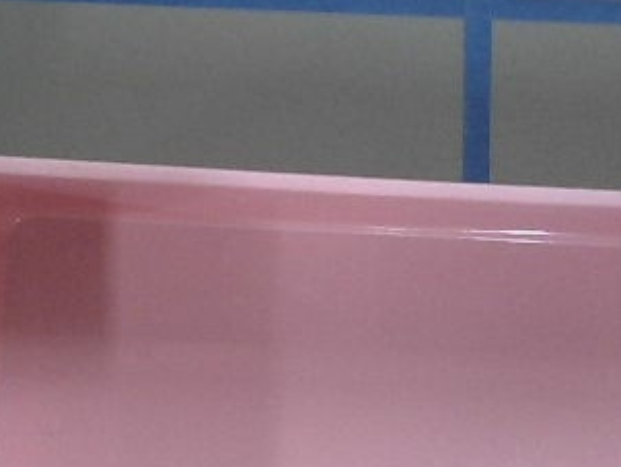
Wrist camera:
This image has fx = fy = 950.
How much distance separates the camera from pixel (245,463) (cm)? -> Pixel (245,463) sits about 33.6 cm away.
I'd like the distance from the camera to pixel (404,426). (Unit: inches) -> Estimated at 13.5 in.
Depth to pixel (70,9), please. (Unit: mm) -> 333 mm from the camera.
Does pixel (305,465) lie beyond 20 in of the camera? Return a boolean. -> false
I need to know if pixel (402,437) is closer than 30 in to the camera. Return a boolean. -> true
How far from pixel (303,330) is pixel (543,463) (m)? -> I get 0.097 m.
